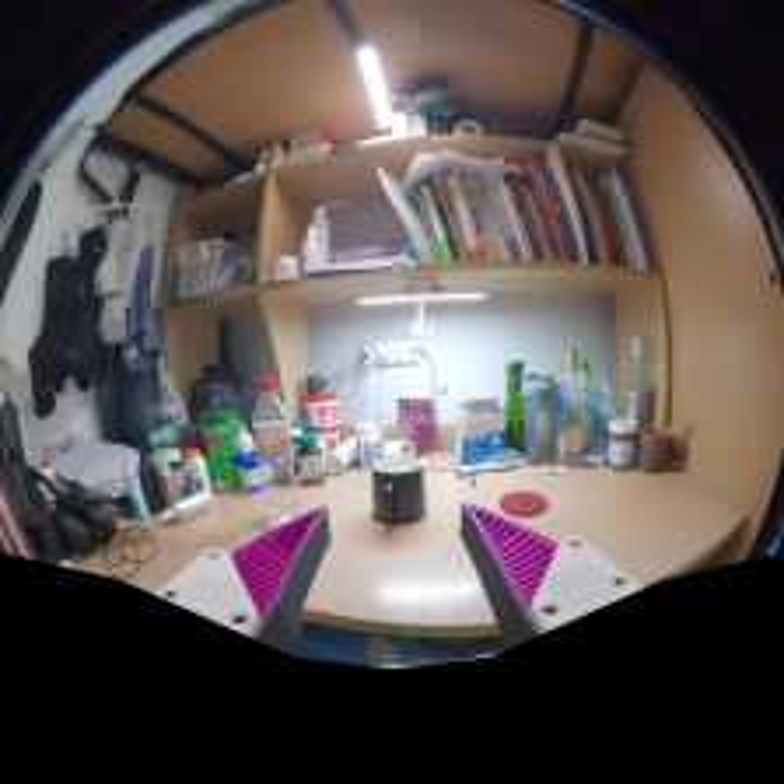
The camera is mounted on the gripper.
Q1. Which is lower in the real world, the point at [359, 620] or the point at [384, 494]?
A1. The point at [359, 620]

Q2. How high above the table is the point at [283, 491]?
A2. About 7.4 centimetres

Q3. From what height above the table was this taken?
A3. About 26.8 centimetres

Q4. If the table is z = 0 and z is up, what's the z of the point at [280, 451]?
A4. About 13.8 centimetres

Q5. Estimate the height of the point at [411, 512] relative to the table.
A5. About 1.7 centimetres

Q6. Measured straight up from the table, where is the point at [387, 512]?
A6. About 2.2 centimetres

